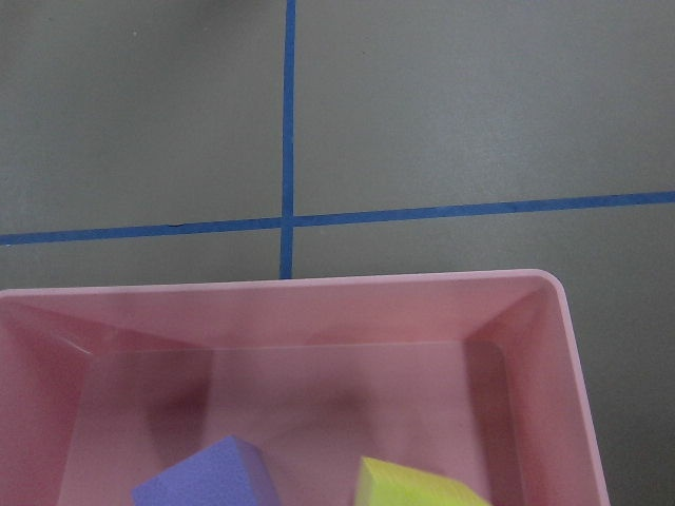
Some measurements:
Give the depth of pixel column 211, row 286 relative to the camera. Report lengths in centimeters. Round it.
27
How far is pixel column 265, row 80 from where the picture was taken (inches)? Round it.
19
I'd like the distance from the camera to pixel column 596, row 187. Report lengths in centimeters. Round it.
39
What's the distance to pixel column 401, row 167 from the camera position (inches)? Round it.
16
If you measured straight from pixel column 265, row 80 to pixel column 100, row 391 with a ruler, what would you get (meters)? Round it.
0.31
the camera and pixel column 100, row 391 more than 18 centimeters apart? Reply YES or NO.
YES.
